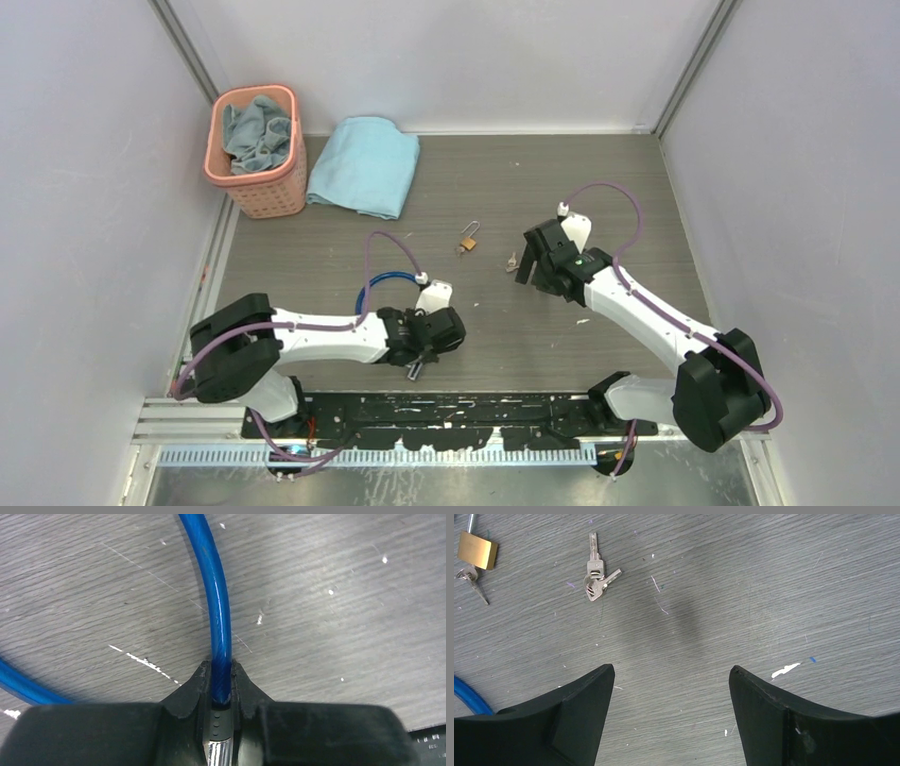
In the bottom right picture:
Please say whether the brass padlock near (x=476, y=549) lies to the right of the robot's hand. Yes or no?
No.
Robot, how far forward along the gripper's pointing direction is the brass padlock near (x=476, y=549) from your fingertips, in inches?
4.5
